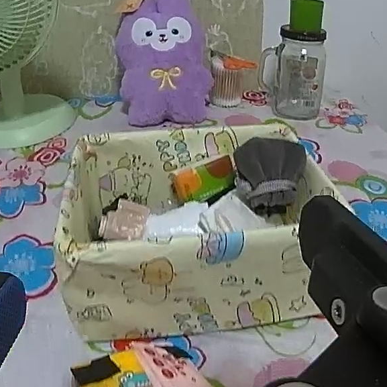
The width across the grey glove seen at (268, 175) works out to 5 cm.
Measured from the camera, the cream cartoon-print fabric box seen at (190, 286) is 26 cm away.
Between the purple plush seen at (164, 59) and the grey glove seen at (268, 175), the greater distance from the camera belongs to the purple plush.
